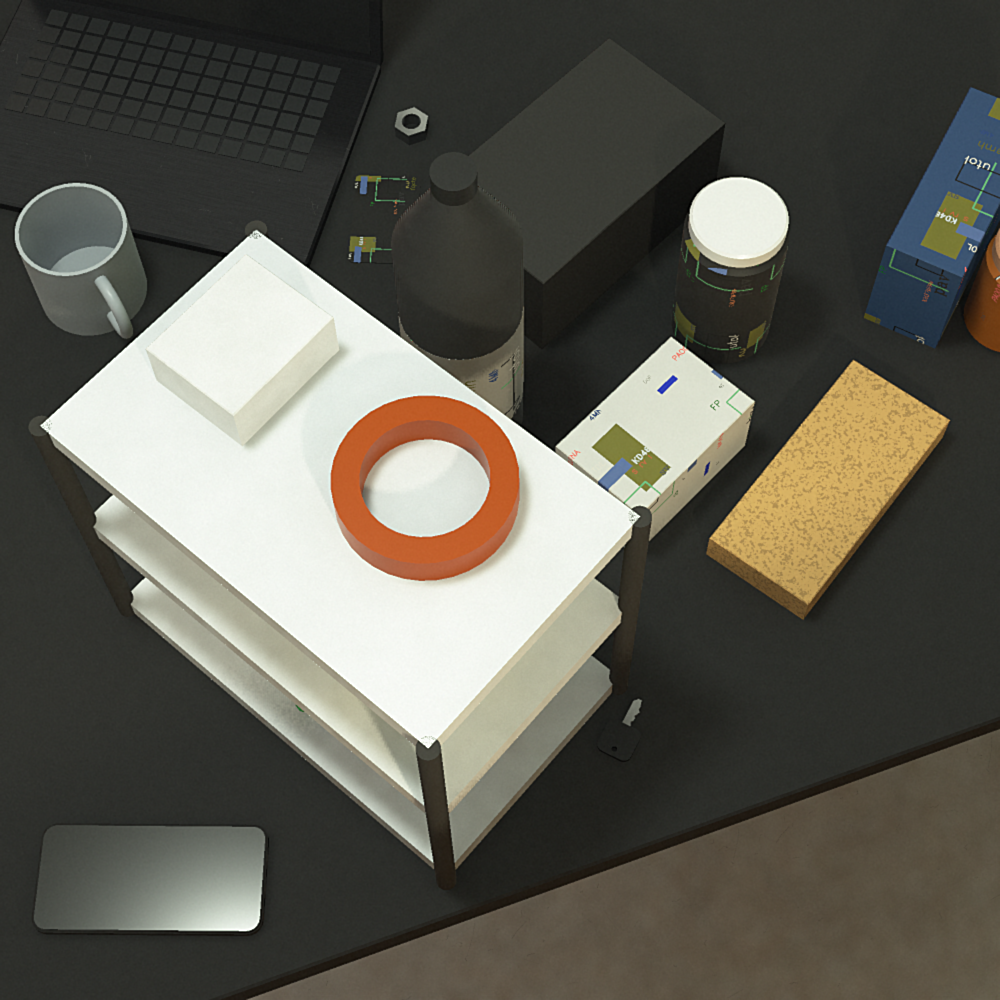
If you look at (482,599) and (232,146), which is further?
(232,146)

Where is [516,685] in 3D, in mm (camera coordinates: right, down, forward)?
(11, 118, 1176)

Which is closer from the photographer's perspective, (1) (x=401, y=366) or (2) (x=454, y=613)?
(2) (x=454, y=613)

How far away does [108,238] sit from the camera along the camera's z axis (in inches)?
58.66

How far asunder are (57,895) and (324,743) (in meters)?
0.208

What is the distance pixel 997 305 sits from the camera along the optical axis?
55.15 inches

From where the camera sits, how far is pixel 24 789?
1303 millimetres

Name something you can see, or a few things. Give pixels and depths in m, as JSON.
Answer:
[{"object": "laptop", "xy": [190, 111], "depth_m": 1.553}]

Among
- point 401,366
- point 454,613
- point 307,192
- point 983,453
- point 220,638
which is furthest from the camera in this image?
point 307,192

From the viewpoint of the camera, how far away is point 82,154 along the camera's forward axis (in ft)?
5.034

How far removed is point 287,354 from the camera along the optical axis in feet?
3.574

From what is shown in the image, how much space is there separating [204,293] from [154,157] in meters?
0.465

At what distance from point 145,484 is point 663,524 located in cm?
44.2

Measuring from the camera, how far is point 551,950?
2071mm

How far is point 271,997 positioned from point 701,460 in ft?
3.268

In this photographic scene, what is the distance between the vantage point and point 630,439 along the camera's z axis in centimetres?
134.3

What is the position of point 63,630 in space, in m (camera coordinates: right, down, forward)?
(-0.321, 0.096, 1.357)

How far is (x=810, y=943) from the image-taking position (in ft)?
6.797
